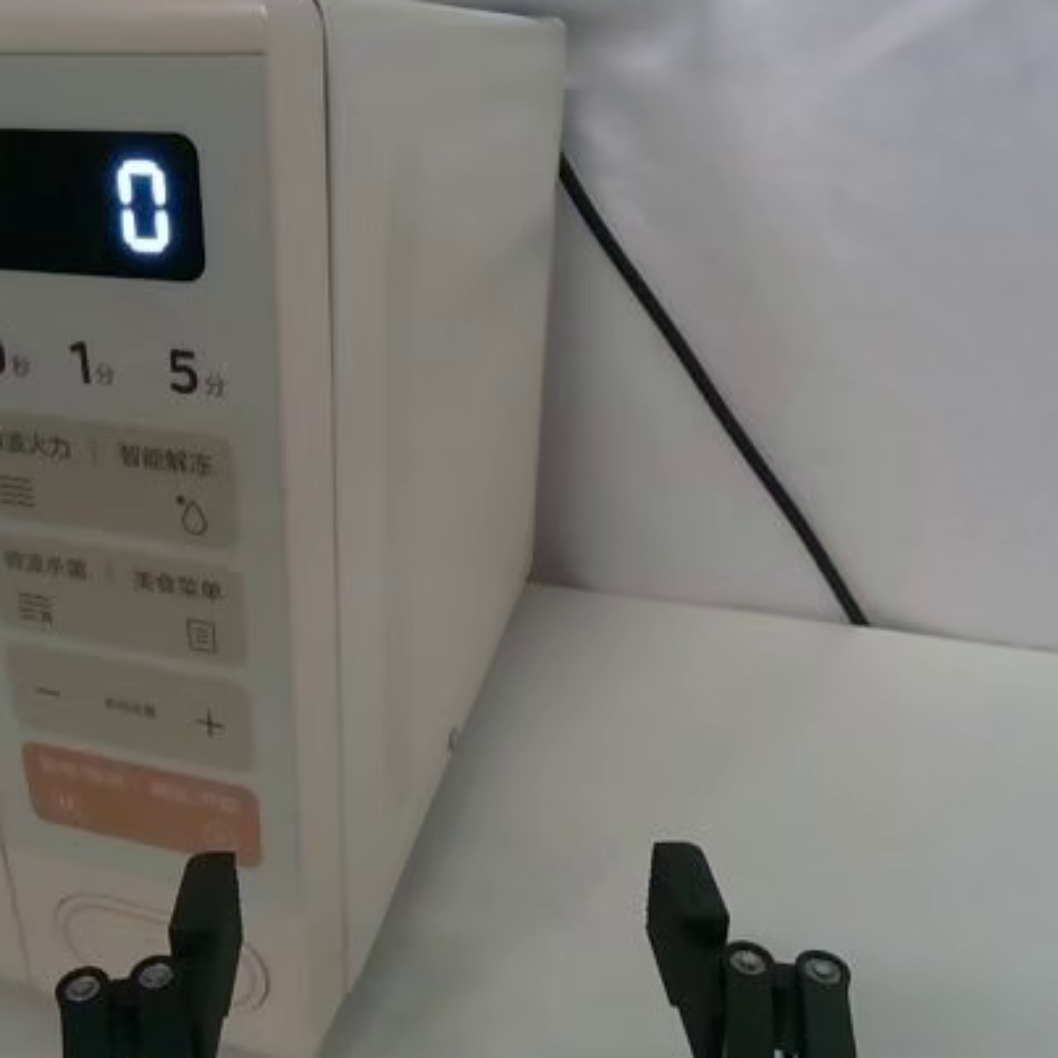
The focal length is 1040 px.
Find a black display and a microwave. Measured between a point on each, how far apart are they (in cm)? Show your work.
Black display: pixel (77, 203), depth: about 17.6 cm
Microwave: pixel (48, 371), depth: about 19.2 cm
Gap in the image plane: about 2.8 cm
Depth gap = 19.2 - 17.6 = 1.6 cm
Total distance = sqrt(gap in the image plane^2 + depth gap^2) = sqrt(2.8^2 + 1.6^2) = 3.2 cm
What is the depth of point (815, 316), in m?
0.43
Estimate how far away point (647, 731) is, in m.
0.41
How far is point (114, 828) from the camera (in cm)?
23.9
